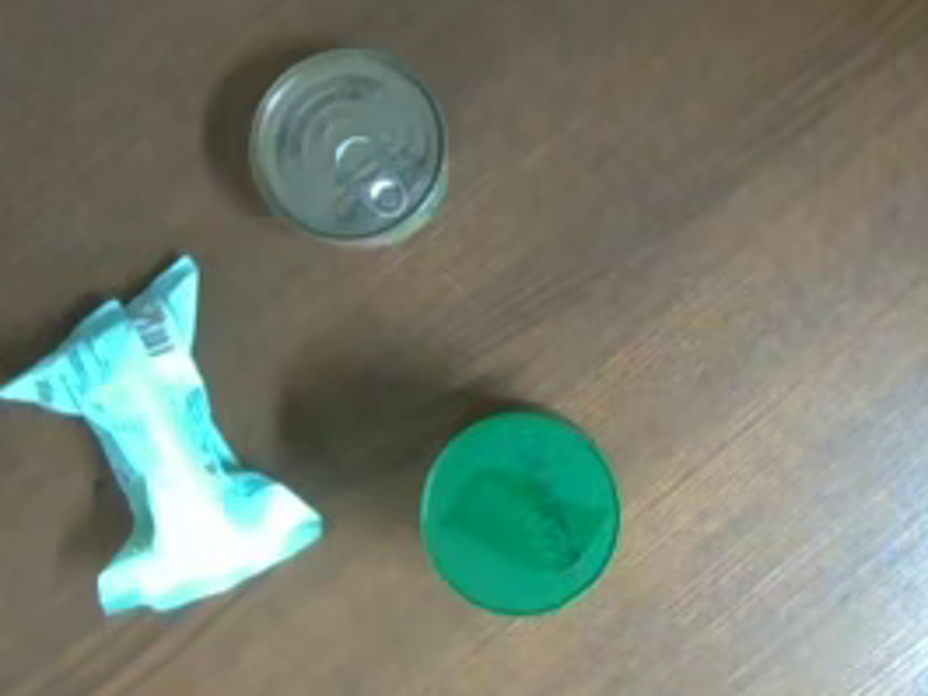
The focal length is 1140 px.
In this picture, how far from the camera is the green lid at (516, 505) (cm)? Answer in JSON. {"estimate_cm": 37.1}
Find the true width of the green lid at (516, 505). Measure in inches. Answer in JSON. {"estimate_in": 2.5}
